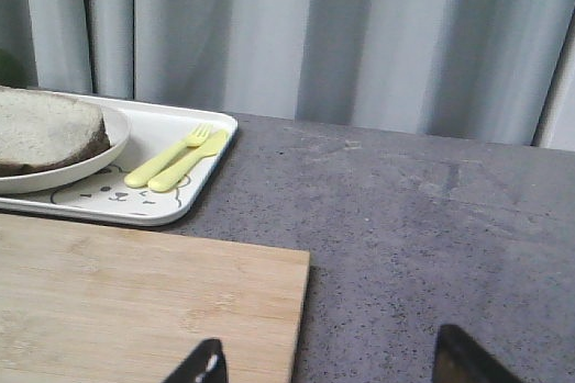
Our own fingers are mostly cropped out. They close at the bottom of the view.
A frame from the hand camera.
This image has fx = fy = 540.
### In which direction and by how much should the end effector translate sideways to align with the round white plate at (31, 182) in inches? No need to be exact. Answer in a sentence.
I need to move sideways to line up with the round white plate, and the move is 10 inches to the left.

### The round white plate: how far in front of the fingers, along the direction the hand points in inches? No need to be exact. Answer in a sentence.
The fingertips would draw level with the round white plate after a forward move of 14 inches.

